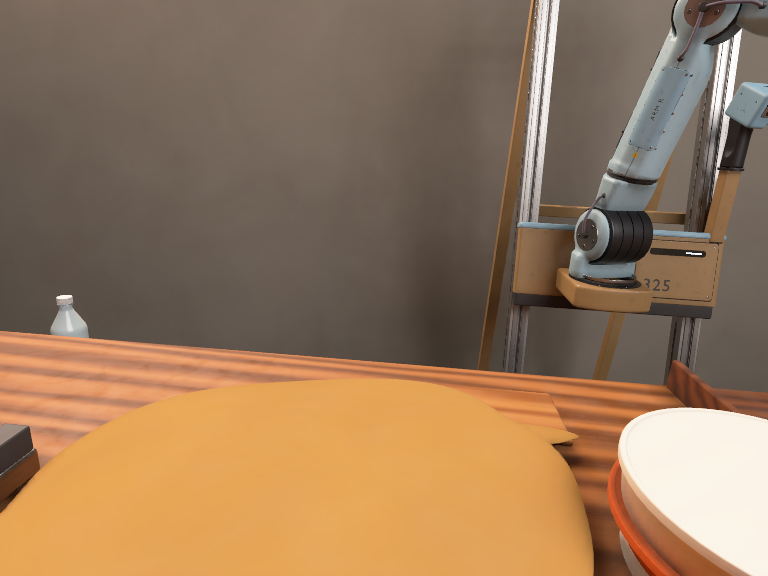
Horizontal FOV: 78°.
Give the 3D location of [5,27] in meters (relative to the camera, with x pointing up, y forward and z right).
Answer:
(0.969, 1.767, -1.408)

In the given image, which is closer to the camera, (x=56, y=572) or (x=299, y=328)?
(x=56, y=572)

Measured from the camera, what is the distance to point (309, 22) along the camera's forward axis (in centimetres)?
167.5

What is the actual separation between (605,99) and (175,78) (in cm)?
155.9

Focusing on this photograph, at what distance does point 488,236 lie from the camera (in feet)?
6.012

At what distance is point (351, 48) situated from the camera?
1.687 meters

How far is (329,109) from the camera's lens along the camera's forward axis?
5.746 feet

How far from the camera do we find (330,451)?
49.9 cm

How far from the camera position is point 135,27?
172.9 centimetres

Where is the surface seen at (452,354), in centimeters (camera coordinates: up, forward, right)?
(-27.7, 198.2, 28.6)

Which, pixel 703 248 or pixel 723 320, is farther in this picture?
pixel 723 320

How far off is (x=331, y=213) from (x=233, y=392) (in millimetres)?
1303

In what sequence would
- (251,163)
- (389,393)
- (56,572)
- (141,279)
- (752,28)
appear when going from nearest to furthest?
1. (56,572)
2. (389,393)
3. (752,28)
4. (251,163)
5. (141,279)

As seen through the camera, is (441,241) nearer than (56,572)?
No

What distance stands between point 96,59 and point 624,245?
191.6cm

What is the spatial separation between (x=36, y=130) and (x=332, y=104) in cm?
118.3

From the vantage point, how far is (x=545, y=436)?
58.2 cm

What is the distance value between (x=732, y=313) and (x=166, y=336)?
90.94 inches

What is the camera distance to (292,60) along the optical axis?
1.715 m

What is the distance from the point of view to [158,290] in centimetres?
201.4

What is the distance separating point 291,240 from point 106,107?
858 millimetres

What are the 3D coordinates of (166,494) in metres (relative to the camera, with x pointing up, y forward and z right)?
(-0.187, 0.431, -0.197)

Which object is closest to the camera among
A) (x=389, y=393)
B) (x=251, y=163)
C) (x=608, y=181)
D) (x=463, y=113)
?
(x=389, y=393)
